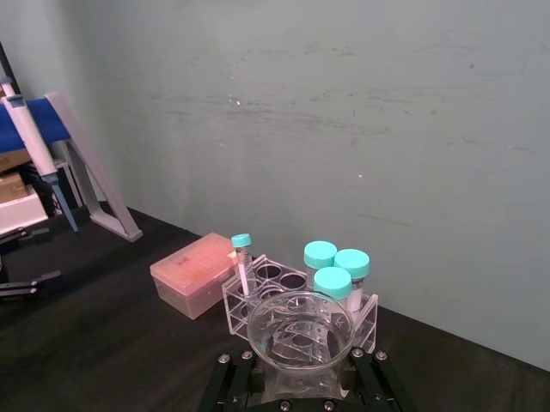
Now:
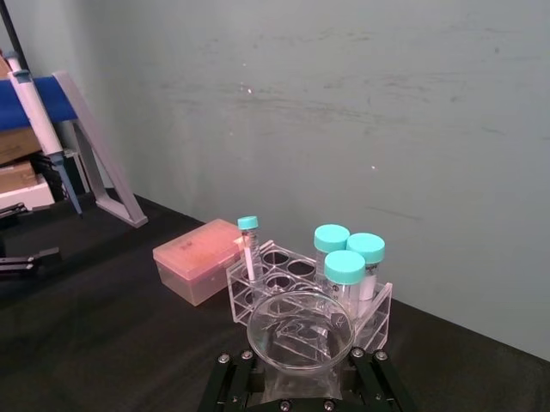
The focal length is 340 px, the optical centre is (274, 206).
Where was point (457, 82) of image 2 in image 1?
[437, 96]
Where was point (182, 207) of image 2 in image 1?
[175, 215]
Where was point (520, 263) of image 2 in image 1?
[501, 265]
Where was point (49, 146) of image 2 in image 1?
[44, 167]
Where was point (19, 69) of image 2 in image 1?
[12, 94]
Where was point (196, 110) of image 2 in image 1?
[186, 121]
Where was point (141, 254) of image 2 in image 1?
[137, 269]
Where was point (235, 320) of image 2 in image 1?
[232, 332]
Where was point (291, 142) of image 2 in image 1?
[281, 153]
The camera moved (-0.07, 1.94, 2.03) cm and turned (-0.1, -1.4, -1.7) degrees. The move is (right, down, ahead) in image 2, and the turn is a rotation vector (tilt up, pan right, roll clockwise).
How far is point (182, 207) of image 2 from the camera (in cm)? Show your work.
Same point in image 1: (175, 215)
Lens distortion: small
Corrected for the turn = (175, 215) rotated by (0.1, 1.4, 1.7) degrees = (184, 212)
Disparity in y = 212 - 207 = 5 px, too small to triangulate
Estimated depth ≈ 123.6 cm
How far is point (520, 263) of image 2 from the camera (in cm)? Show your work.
Same point in image 1: (501, 265)
Lens distortion: small
Corrected for the turn = (501, 265) rotated by (0.1, 1.4, 1.7) degrees = (511, 272)
Disparity in x = 511 - 520 = -9 px, too small to triangulate
Estimated depth ≈ 56.6 cm
